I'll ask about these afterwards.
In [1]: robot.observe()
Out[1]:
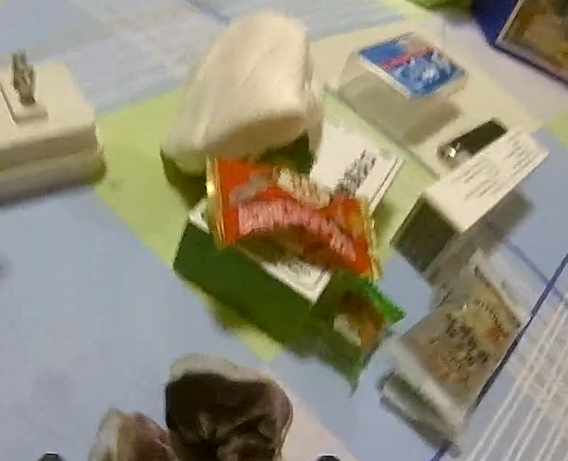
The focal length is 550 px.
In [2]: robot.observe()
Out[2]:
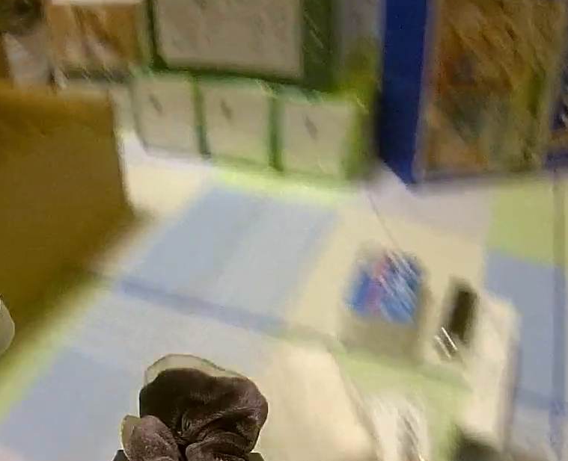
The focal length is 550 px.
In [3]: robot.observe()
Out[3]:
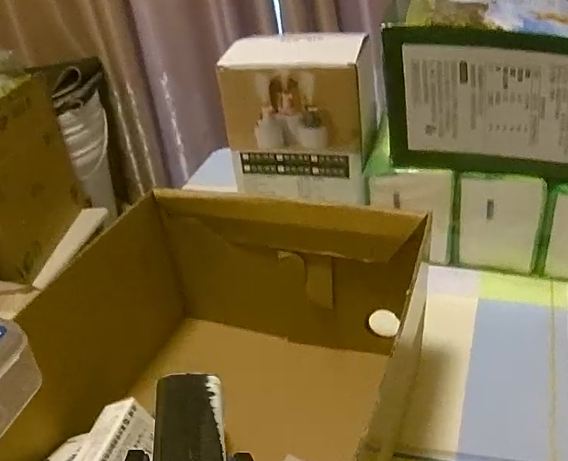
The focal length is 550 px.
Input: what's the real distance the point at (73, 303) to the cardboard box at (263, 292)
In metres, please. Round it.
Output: ~0.15 meters
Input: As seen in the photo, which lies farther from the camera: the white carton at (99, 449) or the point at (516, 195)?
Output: The point at (516, 195)
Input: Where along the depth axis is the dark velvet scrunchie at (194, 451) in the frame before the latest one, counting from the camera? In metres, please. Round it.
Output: ~0.12 meters
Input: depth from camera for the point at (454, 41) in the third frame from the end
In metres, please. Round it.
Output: ~0.47 meters
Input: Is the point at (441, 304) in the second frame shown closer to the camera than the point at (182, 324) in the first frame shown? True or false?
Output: False
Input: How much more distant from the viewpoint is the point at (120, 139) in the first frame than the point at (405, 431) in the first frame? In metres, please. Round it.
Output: ~0.05 meters
